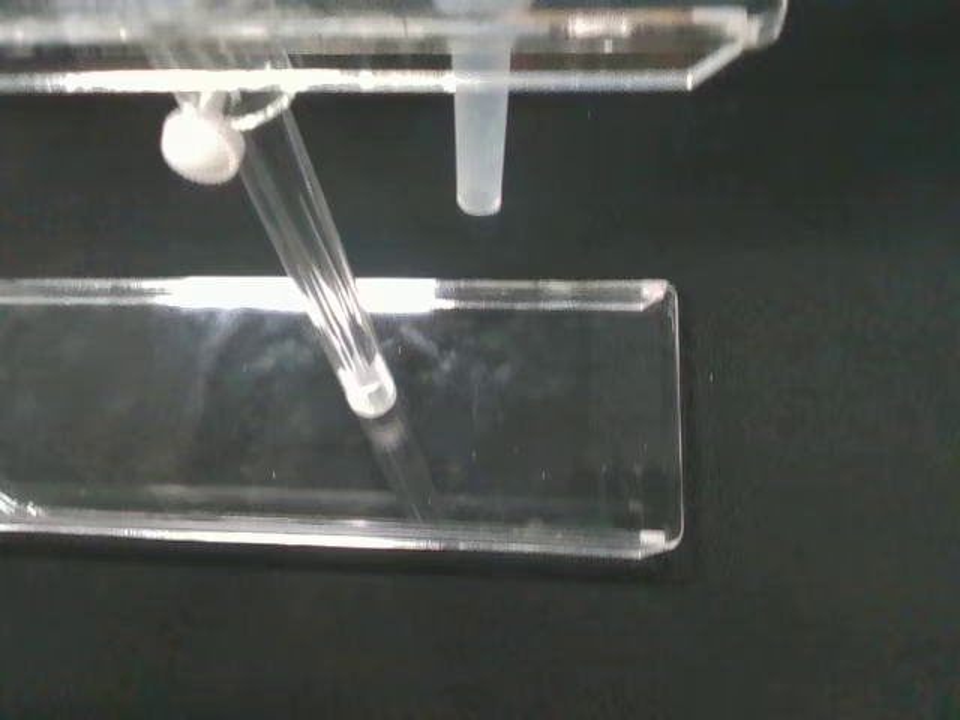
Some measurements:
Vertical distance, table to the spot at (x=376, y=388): 0.7 in
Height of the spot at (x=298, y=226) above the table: 3.9 in
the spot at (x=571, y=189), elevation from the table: 0.0 in
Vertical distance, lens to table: 10.3 in
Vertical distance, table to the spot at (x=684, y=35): 7.0 in
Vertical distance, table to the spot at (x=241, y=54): 6.9 in
